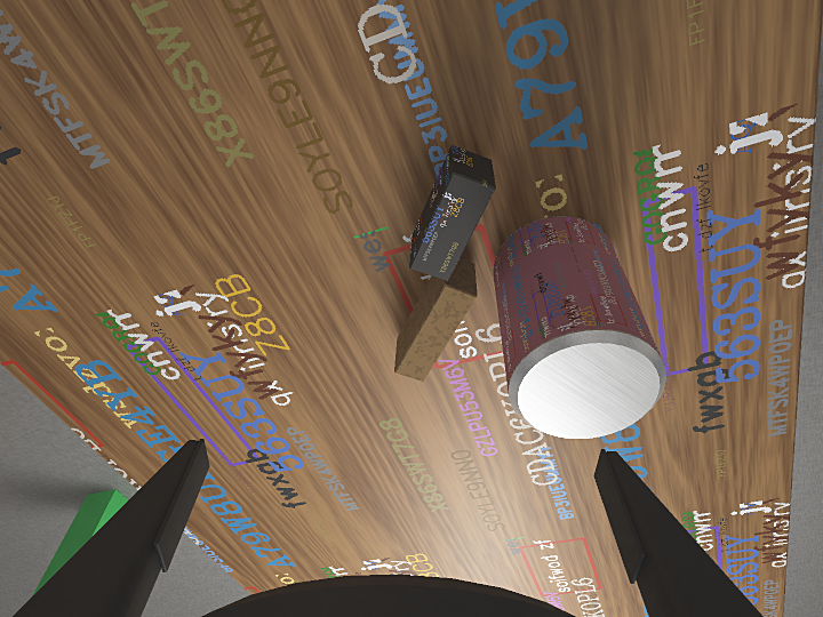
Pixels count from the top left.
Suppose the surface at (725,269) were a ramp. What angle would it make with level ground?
roughly 0 deg
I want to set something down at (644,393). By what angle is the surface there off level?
roughly 0 deg
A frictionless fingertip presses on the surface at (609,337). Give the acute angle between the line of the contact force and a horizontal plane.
roughly 46 deg
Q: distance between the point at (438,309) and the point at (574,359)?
roughly 10.2 centimetres
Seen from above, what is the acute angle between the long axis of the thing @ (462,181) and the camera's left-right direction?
roughly 70 deg
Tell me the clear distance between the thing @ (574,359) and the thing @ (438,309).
roughly 1.1 centimetres
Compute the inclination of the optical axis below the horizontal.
roughly 52 deg
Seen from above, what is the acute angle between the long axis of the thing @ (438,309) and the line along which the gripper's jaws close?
roughly 69 deg
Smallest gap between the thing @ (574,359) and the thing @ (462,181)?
roughly 2.8 centimetres
